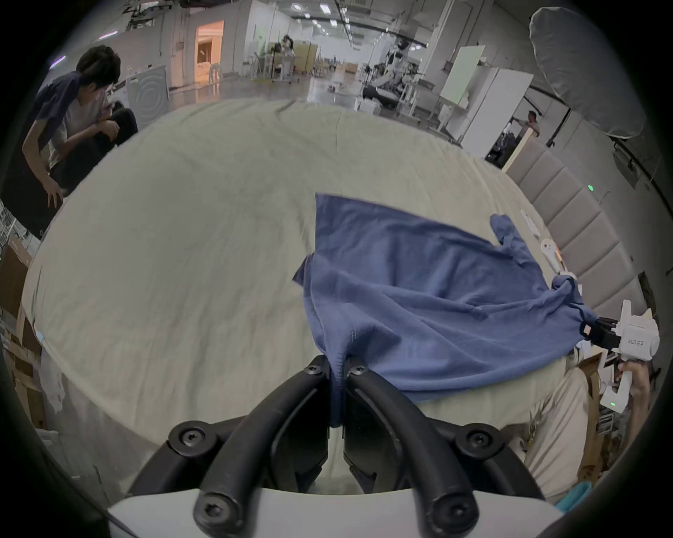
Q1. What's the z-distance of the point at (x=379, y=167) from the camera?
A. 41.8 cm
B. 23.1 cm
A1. A. 41.8 cm

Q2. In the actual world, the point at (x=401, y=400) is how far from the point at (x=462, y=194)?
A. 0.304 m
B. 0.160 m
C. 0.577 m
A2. C. 0.577 m

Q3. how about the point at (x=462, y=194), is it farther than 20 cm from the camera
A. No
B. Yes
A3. B. Yes

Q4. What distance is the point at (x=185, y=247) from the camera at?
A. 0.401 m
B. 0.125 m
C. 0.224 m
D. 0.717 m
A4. C. 0.224 m

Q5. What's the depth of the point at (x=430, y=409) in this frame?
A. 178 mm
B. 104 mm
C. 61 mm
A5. A. 178 mm

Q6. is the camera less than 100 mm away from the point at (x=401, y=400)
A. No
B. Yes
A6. B. Yes

